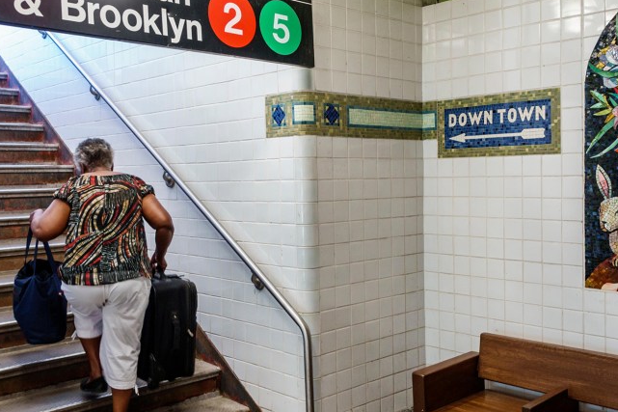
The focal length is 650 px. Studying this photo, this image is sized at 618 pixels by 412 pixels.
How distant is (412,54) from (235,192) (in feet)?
4.61

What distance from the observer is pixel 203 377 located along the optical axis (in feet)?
13.4

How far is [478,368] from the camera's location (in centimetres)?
372

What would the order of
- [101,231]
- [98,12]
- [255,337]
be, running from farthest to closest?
[255,337] > [101,231] > [98,12]

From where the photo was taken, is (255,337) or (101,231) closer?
(101,231)

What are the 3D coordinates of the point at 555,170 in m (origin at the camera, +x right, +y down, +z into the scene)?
(1.34, -0.19, 3.45)

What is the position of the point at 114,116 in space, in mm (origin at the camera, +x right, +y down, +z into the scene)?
(-1408, -653, 4855)

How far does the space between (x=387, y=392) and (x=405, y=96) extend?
6.01 feet

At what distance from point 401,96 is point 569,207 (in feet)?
4.04

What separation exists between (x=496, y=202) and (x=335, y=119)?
3.49 ft

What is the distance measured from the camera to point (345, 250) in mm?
3714

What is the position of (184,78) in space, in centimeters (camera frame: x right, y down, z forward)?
(-78, -81, 421)

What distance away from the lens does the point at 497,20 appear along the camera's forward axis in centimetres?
370

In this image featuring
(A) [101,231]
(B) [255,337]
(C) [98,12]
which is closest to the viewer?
(C) [98,12]

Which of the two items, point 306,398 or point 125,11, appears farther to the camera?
point 306,398

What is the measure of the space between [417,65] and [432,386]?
198 centimetres

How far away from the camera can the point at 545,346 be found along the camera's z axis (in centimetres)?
344

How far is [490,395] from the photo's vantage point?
366 centimetres

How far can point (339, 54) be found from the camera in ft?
12.1

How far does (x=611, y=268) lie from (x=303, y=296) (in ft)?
5.37

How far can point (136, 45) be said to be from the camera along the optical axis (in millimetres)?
4535

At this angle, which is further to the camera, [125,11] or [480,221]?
[480,221]

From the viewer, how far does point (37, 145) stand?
5443 mm
